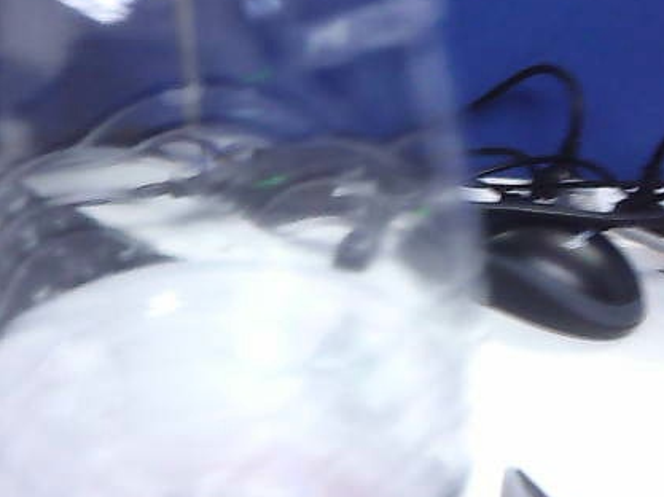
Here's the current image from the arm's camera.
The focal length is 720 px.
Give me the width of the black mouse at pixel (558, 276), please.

43 mm

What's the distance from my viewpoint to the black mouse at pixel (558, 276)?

293 mm

